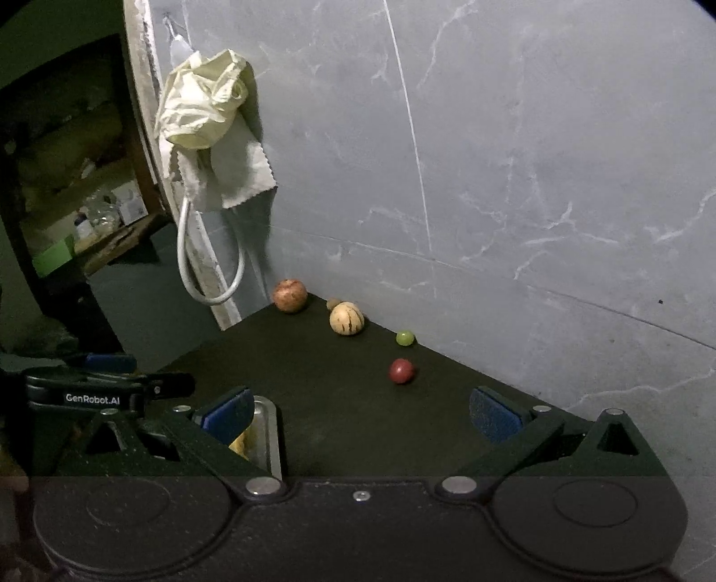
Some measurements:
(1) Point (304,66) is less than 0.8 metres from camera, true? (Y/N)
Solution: Y.
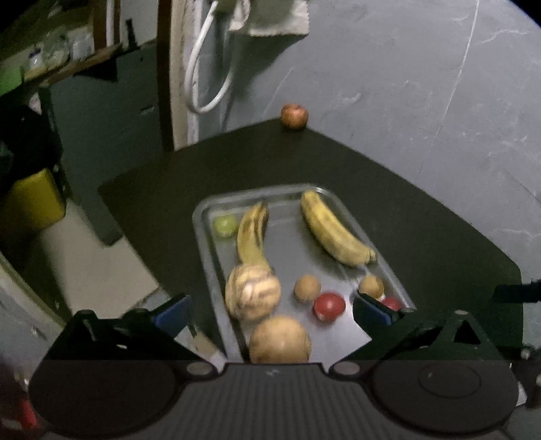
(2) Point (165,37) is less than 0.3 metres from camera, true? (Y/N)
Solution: N.
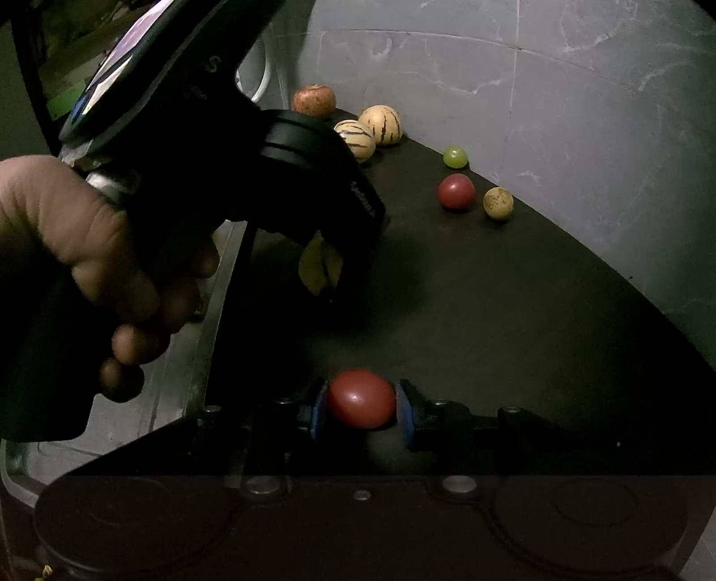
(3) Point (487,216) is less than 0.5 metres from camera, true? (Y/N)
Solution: Y.
